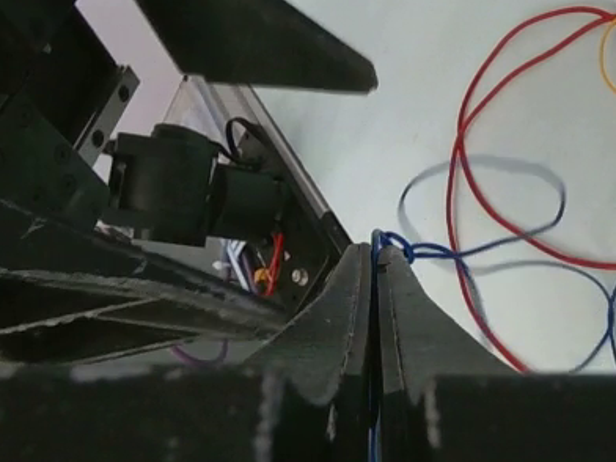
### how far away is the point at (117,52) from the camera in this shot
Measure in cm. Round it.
Around 74 cm.

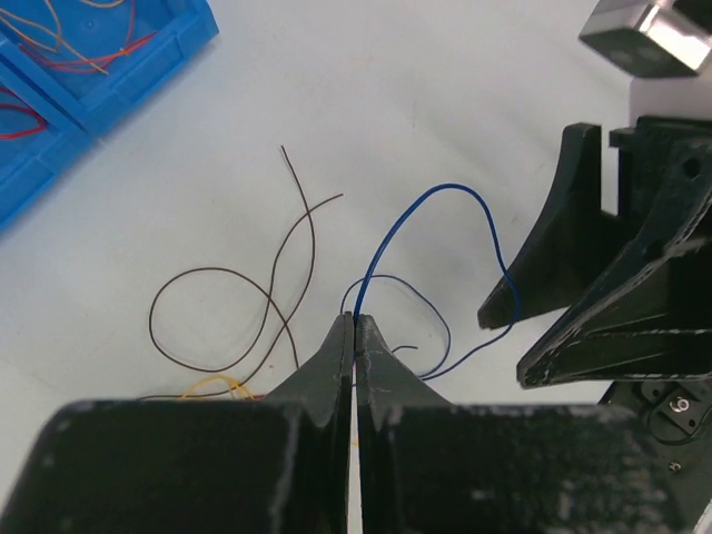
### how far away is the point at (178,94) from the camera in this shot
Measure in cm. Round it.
Around 42 cm.

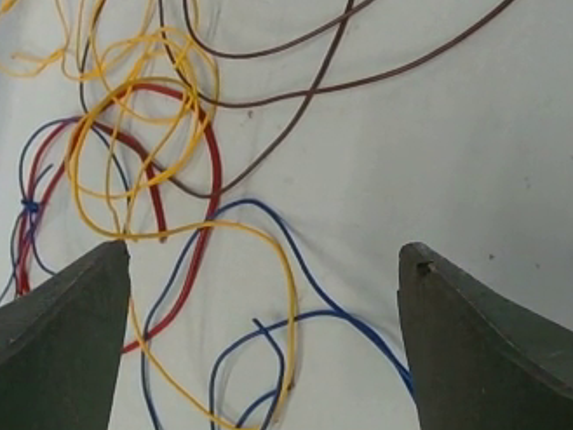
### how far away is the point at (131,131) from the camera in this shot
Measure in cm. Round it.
Around 36 cm.

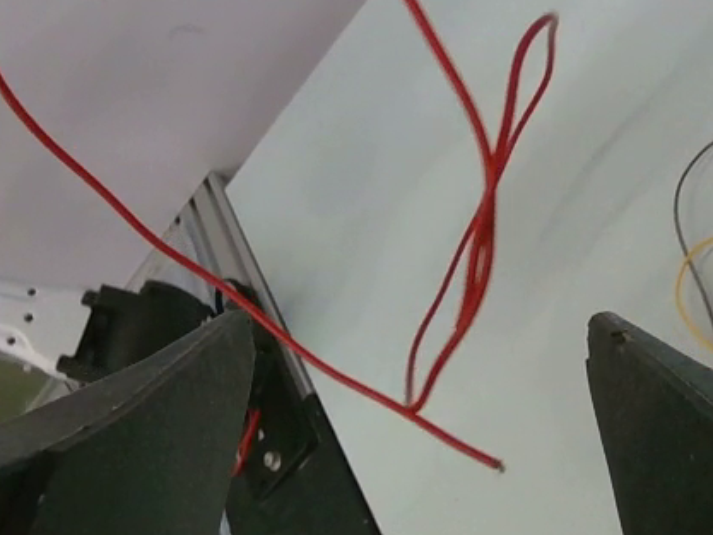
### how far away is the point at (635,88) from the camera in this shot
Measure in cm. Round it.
Around 40 cm.

